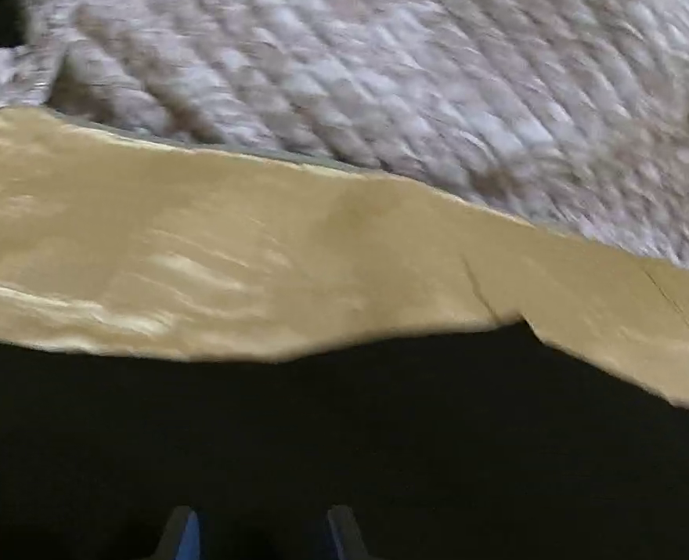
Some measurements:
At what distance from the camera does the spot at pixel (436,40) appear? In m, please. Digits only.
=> 0.459
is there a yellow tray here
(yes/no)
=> No.
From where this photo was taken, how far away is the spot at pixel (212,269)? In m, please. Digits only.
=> 0.272
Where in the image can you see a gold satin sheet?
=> (187,264)
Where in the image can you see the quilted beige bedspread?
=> (382,36)
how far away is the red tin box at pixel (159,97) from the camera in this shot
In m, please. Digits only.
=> No red tin box in view.
